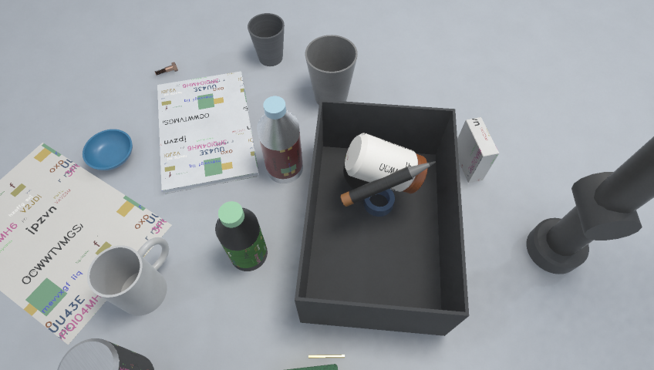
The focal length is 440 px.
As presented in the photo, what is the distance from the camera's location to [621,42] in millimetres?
879

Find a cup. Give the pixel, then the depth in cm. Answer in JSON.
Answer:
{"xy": [331, 60], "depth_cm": 78.0}

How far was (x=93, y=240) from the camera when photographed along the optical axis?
673mm

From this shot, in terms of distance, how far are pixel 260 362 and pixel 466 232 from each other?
35.8 cm

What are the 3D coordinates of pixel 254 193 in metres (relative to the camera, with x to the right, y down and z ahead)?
(-0.118, 0.014, 0.713)

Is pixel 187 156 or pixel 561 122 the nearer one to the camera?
pixel 187 156

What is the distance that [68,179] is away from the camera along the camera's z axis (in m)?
0.726

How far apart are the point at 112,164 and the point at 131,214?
0.340 feet

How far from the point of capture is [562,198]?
707 millimetres

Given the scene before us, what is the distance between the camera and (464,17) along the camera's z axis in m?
0.916

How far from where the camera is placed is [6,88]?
82.4cm

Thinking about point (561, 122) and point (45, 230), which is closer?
point (45, 230)

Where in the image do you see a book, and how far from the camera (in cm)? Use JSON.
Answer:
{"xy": [204, 132], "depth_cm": 75.7}

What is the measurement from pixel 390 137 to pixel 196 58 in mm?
423

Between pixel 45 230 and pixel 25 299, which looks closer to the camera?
pixel 25 299

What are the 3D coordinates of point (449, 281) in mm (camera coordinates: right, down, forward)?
(163, 129, 586)

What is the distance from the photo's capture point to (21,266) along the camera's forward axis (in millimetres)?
654

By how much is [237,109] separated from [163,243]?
0.943ft

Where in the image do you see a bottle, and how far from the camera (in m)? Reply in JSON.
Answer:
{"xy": [280, 141], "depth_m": 0.621}

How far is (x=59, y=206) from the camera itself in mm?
702
